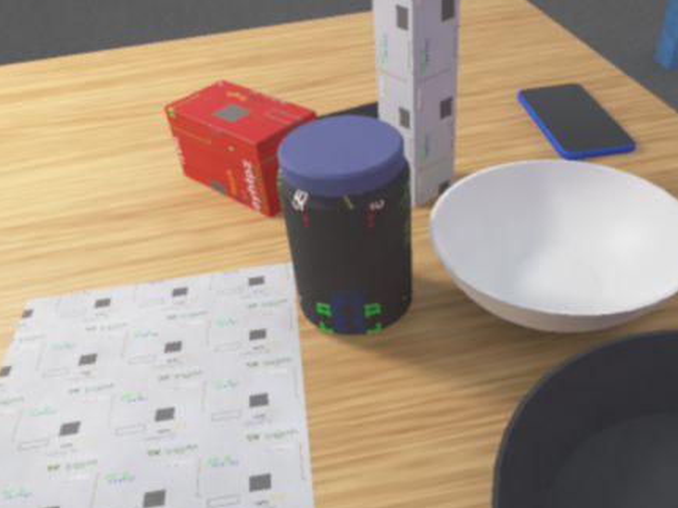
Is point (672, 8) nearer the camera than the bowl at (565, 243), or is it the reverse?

The bowl at (565, 243)

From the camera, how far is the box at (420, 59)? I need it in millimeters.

467 millimeters

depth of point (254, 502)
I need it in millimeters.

331 millimeters

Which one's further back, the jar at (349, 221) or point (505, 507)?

The jar at (349, 221)

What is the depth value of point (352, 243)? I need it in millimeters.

371 millimeters

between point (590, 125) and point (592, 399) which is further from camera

Point (590, 125)

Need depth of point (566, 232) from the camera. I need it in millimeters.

476 millimeters

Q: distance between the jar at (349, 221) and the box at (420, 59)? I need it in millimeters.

172 millimeters

